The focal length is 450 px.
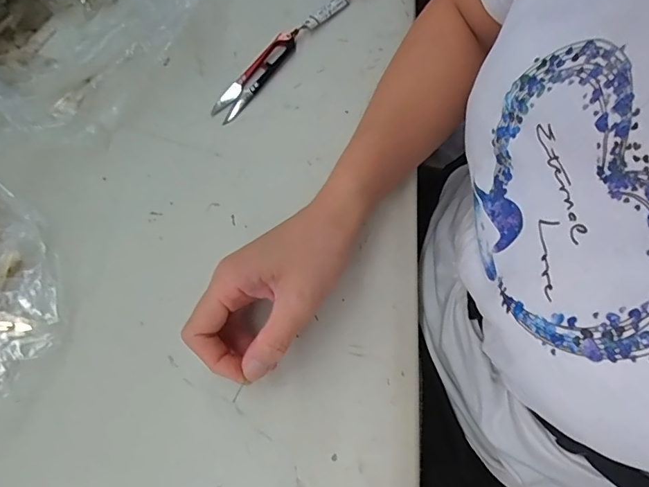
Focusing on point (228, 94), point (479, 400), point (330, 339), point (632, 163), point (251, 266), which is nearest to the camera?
point (632, 163)

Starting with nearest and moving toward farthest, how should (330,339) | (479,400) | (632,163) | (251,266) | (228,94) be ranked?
(632,163)
(251,266)
(330,339)
(479,400)
(228,94)

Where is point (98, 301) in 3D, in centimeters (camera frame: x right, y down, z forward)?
(-16.8, 4.4, 34.5)

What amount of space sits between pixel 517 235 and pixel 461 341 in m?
0.172

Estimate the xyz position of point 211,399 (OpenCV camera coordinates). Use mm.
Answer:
(-79, 111, 320)

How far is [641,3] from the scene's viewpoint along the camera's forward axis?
17.4 centimetres

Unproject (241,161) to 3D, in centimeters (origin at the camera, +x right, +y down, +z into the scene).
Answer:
(-6.9, -6.9, 38.5)

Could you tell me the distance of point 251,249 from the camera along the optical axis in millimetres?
297

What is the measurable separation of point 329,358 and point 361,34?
0.312 m

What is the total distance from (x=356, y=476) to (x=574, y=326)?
186 mm

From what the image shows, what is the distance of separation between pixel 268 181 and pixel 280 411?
0.183 m

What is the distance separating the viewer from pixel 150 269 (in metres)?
0.360

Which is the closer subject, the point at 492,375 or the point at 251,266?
the point at 251,266

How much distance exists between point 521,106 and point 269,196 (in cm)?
21.1

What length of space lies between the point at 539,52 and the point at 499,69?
0.032 m

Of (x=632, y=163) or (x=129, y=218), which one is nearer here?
(x=632, y=163)

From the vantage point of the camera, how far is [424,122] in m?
0.345

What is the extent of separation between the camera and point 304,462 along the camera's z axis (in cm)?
30.3

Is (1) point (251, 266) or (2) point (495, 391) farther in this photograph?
(2) point (495, 391)

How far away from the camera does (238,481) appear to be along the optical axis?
0.301 metres

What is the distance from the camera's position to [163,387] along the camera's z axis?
12.84 inches

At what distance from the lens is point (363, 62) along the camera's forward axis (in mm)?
429

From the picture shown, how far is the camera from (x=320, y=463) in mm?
303
